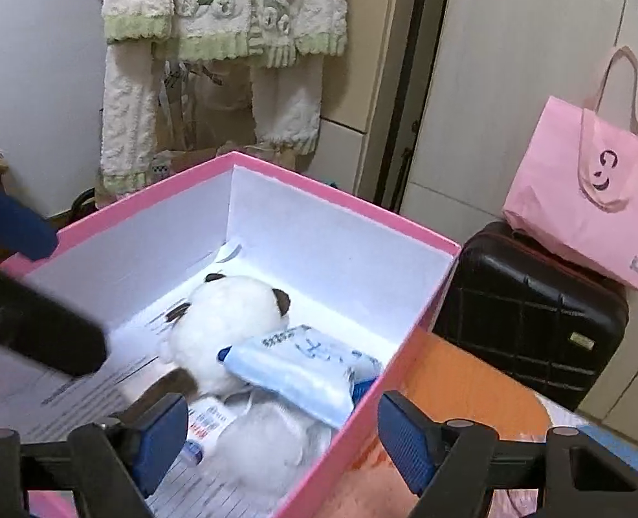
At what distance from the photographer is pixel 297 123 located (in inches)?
48.70

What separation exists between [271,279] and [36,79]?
4.029ft

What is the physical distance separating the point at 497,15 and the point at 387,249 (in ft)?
2.446

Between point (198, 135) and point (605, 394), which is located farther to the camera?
point (198, 135)

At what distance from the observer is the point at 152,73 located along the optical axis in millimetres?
899

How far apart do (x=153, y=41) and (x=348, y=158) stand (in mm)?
624

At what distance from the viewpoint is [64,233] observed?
26.5cm

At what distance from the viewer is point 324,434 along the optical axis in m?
0.256

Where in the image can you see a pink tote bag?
(598, 201)

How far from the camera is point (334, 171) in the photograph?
133.4cm

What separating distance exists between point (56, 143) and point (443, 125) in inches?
45.40

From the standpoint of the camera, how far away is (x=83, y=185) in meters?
1.500

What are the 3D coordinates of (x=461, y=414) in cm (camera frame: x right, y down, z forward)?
(11.2, 11.9, 35.0)

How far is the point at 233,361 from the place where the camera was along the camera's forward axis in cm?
26.5

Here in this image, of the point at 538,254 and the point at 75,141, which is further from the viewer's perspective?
the point at 75,141

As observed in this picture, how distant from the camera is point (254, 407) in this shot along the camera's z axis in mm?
269

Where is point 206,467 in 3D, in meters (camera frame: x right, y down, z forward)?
(-0.064, 0.121, 0.257)

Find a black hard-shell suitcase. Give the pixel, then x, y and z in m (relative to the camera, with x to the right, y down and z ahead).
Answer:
[527, 312], at (0.383, 0.091, 0.823)

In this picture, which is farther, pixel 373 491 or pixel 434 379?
pixel 434 379
